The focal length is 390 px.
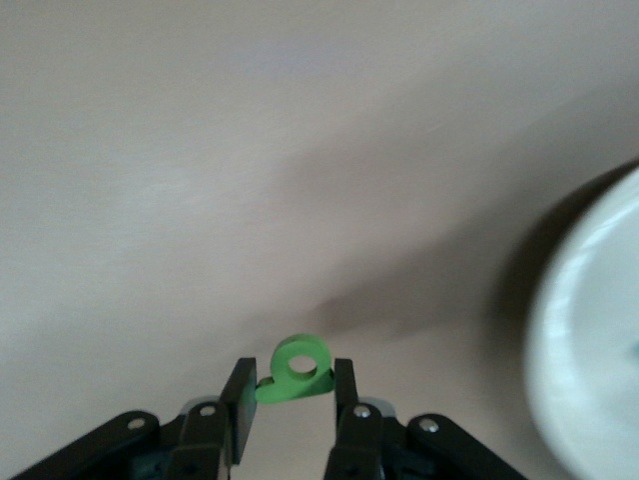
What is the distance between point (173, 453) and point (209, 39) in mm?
176

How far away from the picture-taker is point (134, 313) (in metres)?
0.21

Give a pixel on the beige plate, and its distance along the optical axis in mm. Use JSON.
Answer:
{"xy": [589, 331], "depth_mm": 198}

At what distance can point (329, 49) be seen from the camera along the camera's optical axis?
0.18 meters

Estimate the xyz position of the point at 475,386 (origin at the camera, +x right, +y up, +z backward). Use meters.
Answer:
(0.086, -0.081, -0.214)

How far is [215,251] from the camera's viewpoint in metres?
0.20

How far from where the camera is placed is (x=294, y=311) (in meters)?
0.21

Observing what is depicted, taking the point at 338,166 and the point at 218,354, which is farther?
the point at 218,354

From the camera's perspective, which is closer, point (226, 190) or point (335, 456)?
point (335, 456)

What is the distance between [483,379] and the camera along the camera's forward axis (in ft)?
0.70

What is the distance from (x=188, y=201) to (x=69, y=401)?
0.14 m

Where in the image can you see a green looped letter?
(298, 369)

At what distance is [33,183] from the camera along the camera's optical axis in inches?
7.95

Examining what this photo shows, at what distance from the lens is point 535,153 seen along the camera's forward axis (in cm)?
18.9

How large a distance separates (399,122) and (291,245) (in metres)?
0.08

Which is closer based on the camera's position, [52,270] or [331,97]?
[331,97]

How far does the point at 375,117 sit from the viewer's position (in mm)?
189

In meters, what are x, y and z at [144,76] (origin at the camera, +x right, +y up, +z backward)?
(-0.088, 0.082, -0.190)

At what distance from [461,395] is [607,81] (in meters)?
0.17
